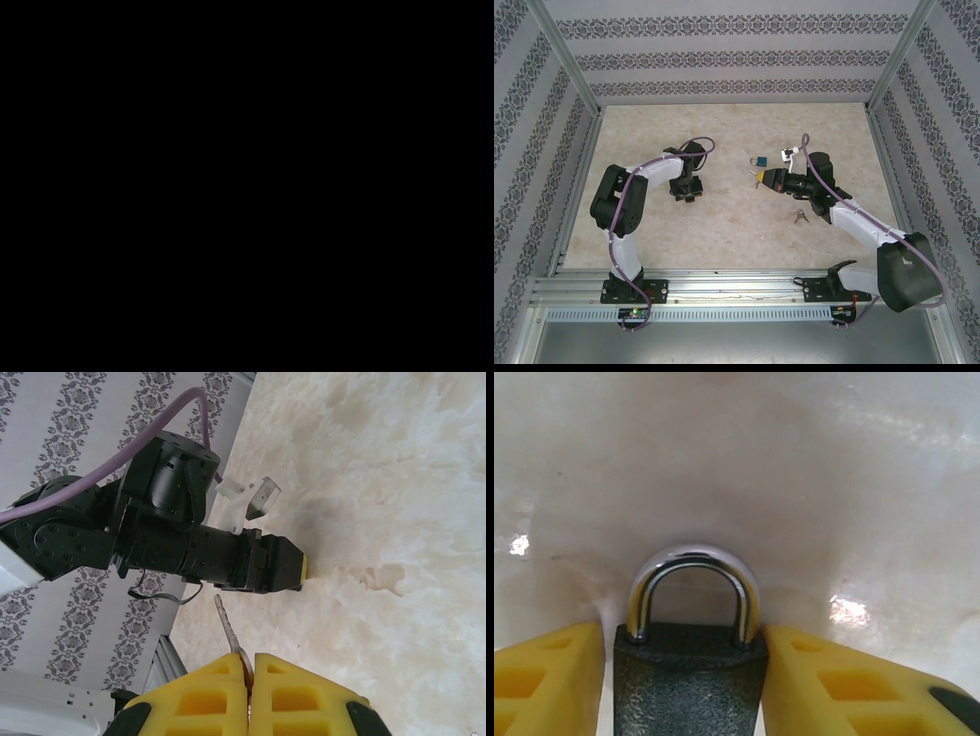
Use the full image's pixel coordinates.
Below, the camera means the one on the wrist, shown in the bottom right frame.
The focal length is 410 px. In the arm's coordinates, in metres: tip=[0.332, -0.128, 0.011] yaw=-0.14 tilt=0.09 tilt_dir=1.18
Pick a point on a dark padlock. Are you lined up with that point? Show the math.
Dark padlock: pixel (690, 695)
Going straight down, the gripper lands at: (681, 645)
Gap right in the picture ≈ 0.002 m
Gap up in the picture ≈ -0.003 m
Picture right, in the arm's axes = (cos(yaw), sin(yaw)) = (cos(-0.14), sin(-0.14)) = (0.990, -0.140)
Picture up, in the arm's axes = (-sin(yaw), cos(yaw)) = (0.140, 0.990)
Move = gap right × picture right + gap up × picture up = 0.002 × (0.990, -0.140) + (-0.003) × (0.140, 0.990) = (0.002, -0.003) m
Target = tip + move = (0.332, -0.128) + (0.002, -0.003) = (0.334, -0.131) m
Distance to move = √(0.002² + (-0.003)²) = 0.004 m
Lined up (within 0.02 m)? 0.004 < 0.02, so yes
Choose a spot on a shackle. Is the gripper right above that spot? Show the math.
Shackle: pixel (693, 554)
Going straight down, the gripper lands at: (681, 645)
Gap right in the picture ≈ 0.002 m
Gap up in the picture ≈ 0.027 m
Picture right, in the arm's axes = (cos(yaw), sin(yaw)) = (cos(-0.14), sin(-0.14)) = (0.990, -0.140)
Picture up, in the arm's axes = (-sin(yaw), cos(yaw)) = (0.140, 0.990)
Move = gap right × picture right + gap up × picture up = 0.002 × (0.990, -0.140) + 0.027 × (0.140, 0.990) = (0.006, 0.026) m
Target = tip + move = (0.332, -0.128) + (0.006, 0.026) = (0.338, -0.102) m
Distance to move = √(0.006² + 0.026²) = 0.027 m
Lined up (within 0.02 m)? 0.027 ≥ 0.02, so no
